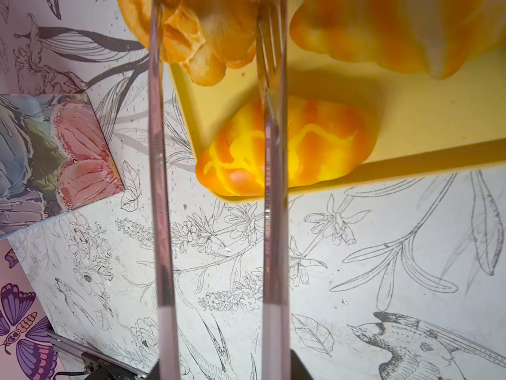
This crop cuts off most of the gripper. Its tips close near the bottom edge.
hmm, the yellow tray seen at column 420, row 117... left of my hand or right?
right

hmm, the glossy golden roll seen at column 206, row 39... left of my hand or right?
left

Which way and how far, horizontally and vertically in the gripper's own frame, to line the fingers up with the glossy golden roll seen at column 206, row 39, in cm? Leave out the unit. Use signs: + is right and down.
[-1.2, -10.7]

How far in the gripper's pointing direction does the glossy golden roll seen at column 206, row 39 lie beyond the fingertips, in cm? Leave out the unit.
8.7

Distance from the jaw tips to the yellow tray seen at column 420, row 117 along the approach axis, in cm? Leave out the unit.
9.2

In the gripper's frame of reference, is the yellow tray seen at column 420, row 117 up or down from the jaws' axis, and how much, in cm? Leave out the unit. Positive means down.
-7.3

